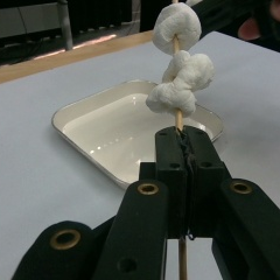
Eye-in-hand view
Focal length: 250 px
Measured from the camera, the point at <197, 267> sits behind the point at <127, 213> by 4.6 in.
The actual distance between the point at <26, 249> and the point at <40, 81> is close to 10.3 in.
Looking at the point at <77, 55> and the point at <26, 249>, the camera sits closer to the point at <26, 249>.
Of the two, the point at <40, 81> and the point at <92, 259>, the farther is the point at <40, 81>.
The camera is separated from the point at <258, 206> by 2.4 in.
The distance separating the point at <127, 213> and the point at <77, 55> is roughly 19.4 in.
